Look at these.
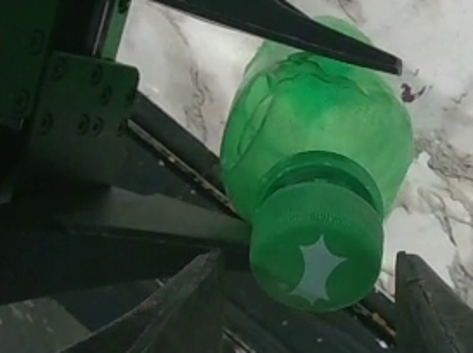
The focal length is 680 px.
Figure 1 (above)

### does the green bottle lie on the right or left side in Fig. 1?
Right.

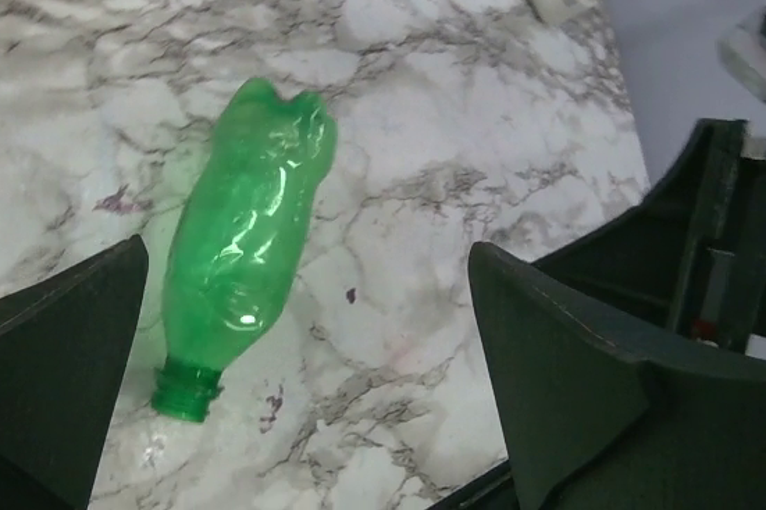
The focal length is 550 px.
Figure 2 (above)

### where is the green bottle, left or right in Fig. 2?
Left.

